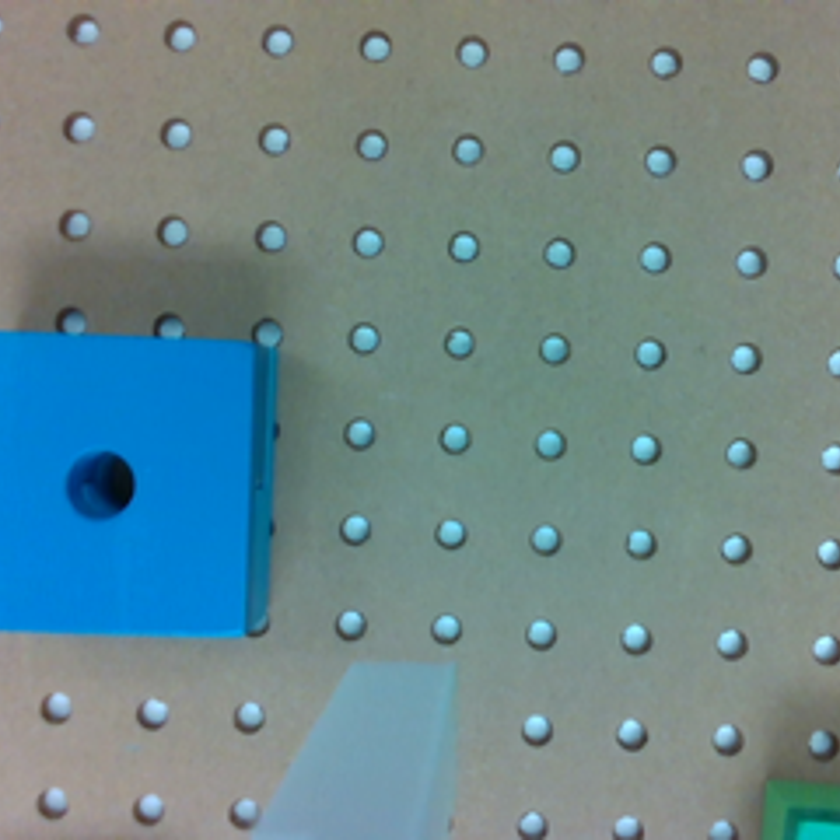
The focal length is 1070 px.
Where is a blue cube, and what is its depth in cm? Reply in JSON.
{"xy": [106, 484], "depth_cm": 27.3}
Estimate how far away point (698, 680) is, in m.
0.286
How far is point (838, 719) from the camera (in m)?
0.286
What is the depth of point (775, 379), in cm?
28.5
